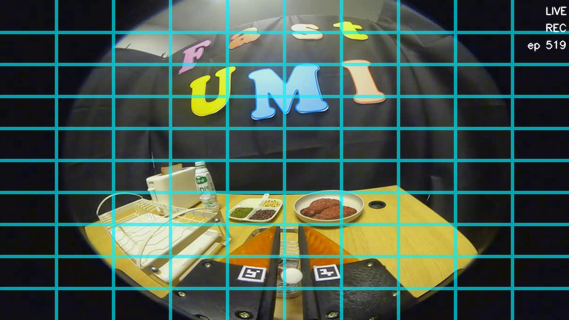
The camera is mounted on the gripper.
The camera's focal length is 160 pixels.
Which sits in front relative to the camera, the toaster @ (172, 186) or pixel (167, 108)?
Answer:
The toaster @ (172, 186)
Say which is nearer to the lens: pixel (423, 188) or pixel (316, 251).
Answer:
Pixel (316, 251)
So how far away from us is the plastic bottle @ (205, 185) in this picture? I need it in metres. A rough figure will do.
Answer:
Approx. 0.46 meters
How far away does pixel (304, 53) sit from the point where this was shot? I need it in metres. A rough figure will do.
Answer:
Approx. 0.61 meters
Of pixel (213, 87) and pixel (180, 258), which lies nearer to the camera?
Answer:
Pixel (180, 258)
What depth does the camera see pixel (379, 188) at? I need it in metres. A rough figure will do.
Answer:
Approx. 0.54 meters
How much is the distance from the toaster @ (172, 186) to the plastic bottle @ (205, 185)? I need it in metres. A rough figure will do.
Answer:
Approx. 0.13 meters
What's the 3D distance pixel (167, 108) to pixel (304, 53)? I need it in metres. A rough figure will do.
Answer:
Approx. 0.90 meters
